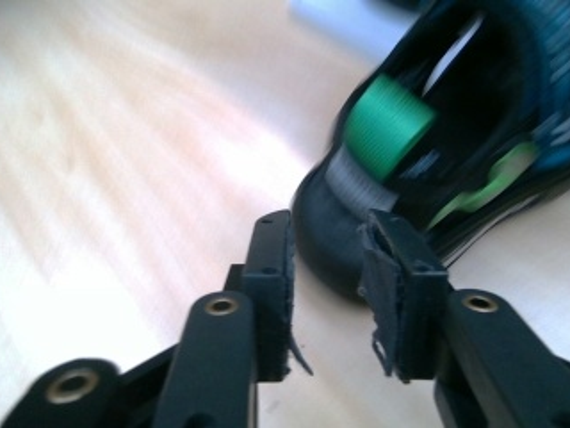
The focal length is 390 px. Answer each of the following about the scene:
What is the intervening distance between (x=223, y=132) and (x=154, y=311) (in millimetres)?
107

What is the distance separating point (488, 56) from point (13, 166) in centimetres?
25.5

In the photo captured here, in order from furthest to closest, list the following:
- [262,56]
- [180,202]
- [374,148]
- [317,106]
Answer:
[262,56] → [317,106] → [180,202] → [374,148]

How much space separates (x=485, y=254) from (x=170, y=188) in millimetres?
164

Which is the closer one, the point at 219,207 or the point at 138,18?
the point at 219,207

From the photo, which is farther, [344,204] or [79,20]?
[79,20]

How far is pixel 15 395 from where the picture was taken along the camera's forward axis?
0.557 ft

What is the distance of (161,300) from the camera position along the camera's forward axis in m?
0.183

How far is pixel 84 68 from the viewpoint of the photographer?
10.60 inches

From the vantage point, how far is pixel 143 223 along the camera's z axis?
0.205 meters

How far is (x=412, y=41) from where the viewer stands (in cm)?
14.3

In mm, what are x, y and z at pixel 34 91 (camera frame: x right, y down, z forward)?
(-167, -82, 262)

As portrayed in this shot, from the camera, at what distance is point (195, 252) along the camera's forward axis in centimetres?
19.4

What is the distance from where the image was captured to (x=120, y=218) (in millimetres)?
208

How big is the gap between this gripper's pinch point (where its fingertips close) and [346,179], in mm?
50

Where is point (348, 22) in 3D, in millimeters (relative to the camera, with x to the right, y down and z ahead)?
(42, -126, 253)

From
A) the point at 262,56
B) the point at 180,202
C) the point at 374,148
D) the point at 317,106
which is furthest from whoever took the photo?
the point at 262,56

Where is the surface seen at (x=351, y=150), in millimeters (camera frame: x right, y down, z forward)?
(27, -25, 153)

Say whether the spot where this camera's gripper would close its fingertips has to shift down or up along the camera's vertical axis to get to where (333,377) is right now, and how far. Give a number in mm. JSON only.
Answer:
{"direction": "down", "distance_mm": 61}

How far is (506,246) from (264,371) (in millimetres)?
150

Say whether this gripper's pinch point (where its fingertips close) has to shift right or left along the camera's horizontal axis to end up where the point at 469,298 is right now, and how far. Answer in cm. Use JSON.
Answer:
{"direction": "right", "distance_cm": 2.1}

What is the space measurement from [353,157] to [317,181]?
22 millimetres

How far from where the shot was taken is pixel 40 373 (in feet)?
0.568

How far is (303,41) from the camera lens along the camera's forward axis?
26.1cm

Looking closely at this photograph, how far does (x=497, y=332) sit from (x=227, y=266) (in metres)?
0.143

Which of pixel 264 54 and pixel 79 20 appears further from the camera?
pixel 79 20

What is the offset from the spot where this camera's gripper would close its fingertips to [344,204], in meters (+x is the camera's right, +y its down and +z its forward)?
(0.012, -0.011, 0.047)
